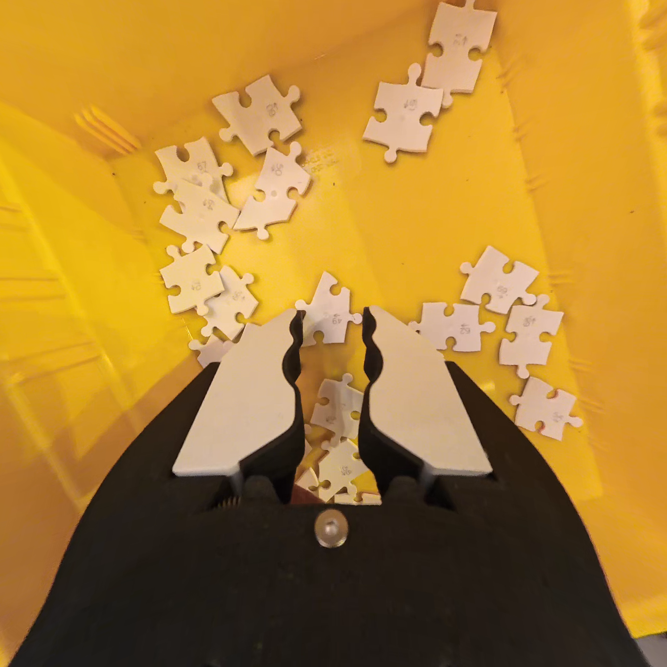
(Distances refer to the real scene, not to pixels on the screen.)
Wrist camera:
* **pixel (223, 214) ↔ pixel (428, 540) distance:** 5.6 in.
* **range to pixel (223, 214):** 5.2 in.
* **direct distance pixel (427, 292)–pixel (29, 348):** 5.9 in.
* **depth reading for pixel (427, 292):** 5.6 in.
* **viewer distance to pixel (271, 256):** 5.5 in.
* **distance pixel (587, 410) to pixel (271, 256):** 7.1 in.
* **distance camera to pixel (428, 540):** 1.9 in.
